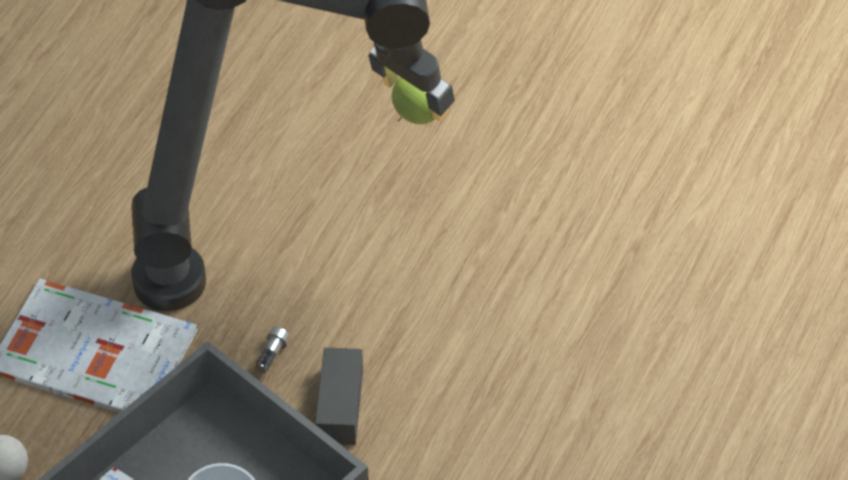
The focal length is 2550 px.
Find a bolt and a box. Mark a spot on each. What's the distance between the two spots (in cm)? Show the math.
Bolt: at (272, 348), depth ≈ 348.4 cm
Box: at (340, 394), depth ≈ 340.5 cm
Difference across the image ≈ 11.2 cm
Depth difference = 348.4 − 340.5 = 7.9 cm
Straight-line distance = √(difference across the image² + depth difference²) = √(11.2² + 7.9²) = 13.7 cm
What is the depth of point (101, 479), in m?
3.254
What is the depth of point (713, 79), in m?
3.816
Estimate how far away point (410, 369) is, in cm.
348.8
